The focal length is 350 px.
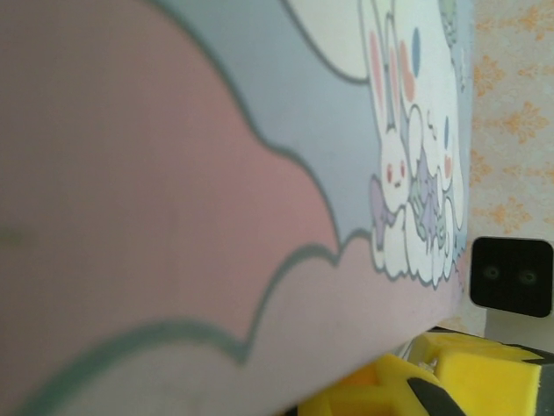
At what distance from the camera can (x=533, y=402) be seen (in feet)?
0.393

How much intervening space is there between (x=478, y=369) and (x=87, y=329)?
14.1 cm

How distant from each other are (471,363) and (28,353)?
0.466 feet

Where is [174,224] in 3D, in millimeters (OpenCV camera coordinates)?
(-9, 1, 29)

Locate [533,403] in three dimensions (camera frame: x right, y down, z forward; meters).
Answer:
(0.089, 0.068, 0.120)

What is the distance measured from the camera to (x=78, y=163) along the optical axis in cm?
2.5

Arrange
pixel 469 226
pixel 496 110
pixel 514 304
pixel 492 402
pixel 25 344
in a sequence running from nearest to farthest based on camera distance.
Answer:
pixel 25 344, pixel 492 402, pixel 514 304, pixel 496 110, pixel 469 226

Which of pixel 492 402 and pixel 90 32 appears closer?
pixel 90 32

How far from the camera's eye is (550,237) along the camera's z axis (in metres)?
0.515

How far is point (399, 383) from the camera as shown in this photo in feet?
0.199

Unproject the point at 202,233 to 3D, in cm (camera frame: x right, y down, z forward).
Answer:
(-0.7, 0.2, 3.1)

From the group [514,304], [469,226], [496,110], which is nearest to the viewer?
[514,304]

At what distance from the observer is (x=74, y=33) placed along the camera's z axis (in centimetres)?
2.5

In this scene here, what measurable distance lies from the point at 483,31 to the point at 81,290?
652mm

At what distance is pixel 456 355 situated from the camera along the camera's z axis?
0.413 ft

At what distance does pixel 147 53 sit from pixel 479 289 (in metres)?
0.225

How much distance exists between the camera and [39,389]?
0.022 metres

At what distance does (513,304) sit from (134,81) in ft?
0.737

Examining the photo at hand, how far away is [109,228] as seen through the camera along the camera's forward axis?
2.6 centimetres

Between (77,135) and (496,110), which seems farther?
(496,110)

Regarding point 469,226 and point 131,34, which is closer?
point 131,34

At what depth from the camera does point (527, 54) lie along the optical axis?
49.7cm
